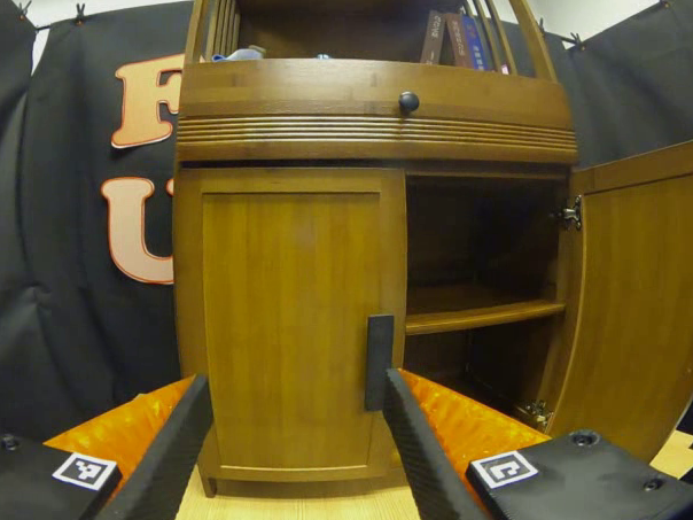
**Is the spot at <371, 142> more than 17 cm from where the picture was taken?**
yes

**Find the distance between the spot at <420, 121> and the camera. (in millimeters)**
around 412 mm

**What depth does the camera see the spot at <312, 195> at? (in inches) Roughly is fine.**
around 16 in

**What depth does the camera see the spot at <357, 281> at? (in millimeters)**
around 433 mm

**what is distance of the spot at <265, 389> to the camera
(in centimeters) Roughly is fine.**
around 43 cm

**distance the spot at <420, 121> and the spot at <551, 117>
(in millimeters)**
around 215 mm

